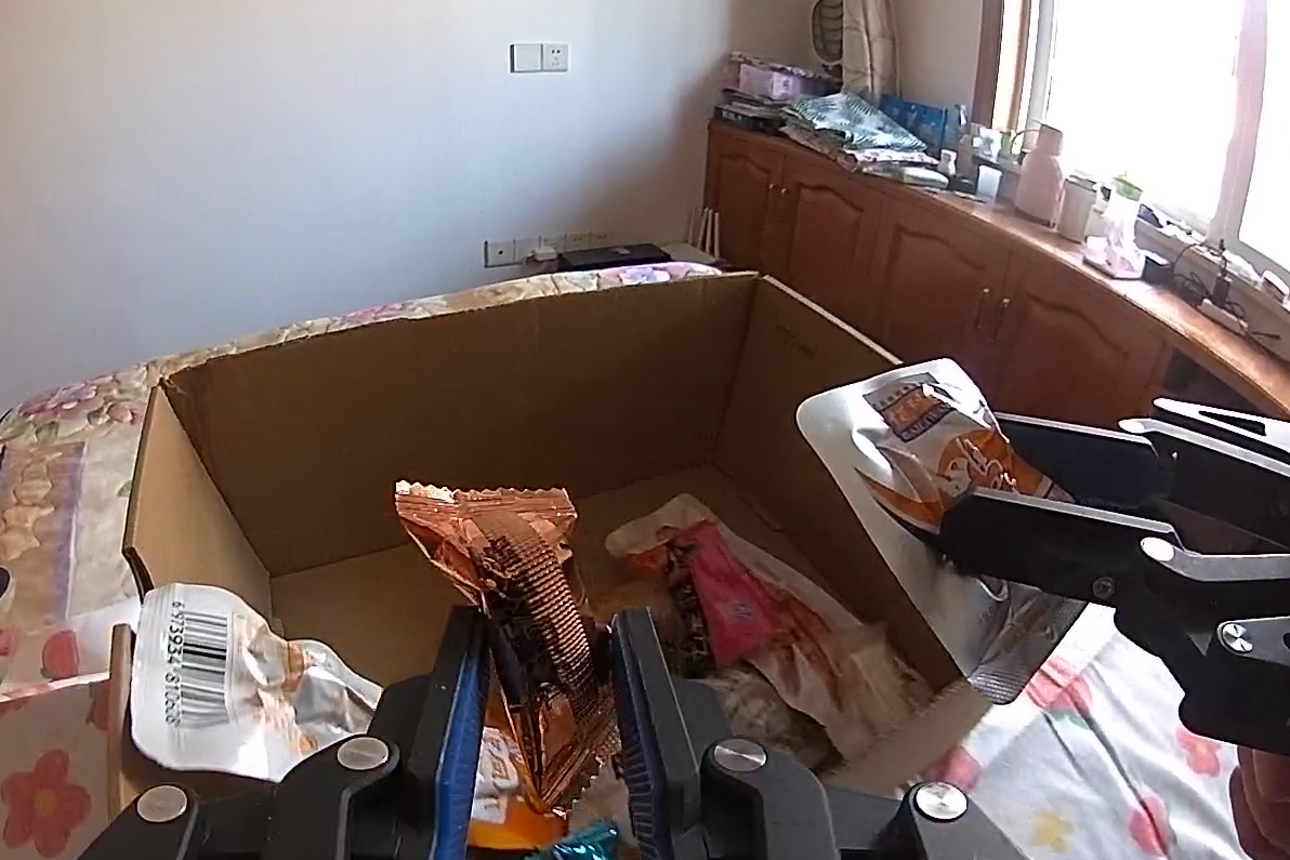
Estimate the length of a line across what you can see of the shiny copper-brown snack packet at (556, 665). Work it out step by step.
Real span ~ 5.4 cm
Opposite edges: (477, 491), (600, 762)
Span in pixels = sqrt((600 - 477)**2 + (762 - 491)**2) = 298 px
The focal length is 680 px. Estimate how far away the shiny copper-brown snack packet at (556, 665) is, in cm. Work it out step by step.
Distance = focal length * real span / span in pixels = 680 * 5.4 / 298 = 12.3 cm
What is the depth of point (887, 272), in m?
1.19
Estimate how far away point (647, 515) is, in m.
0.33
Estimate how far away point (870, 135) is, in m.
1.20
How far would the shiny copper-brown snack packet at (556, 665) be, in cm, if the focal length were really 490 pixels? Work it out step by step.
Distance = focal length * real span / span in pixels = 490 * 5.4 / 298 = 8.9 cm
